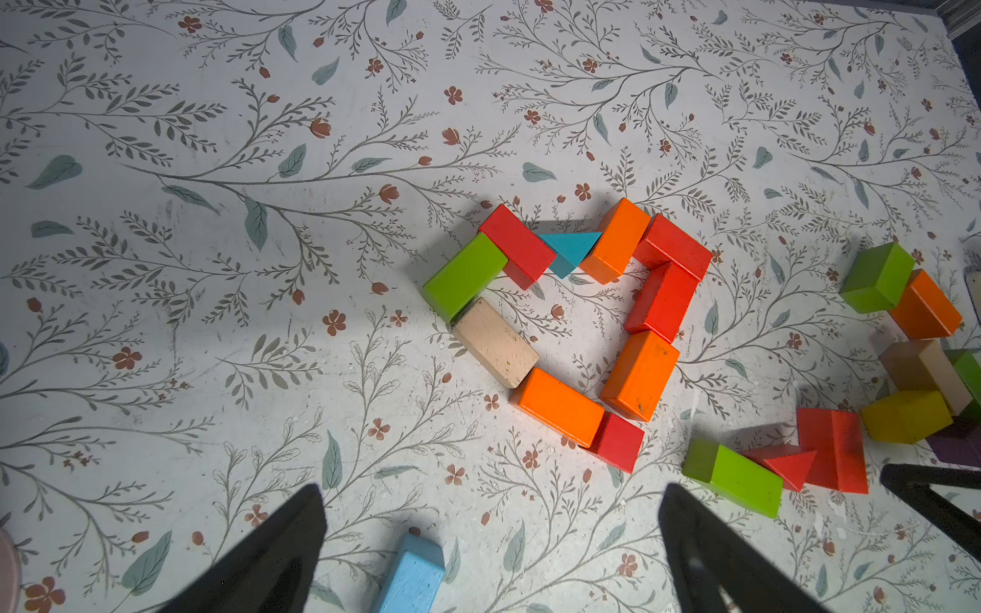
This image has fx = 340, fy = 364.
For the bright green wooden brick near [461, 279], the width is 3.0 centimeters.
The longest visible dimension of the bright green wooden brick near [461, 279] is 6.3 centimeters.
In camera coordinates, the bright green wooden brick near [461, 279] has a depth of 24.6 centimeters.
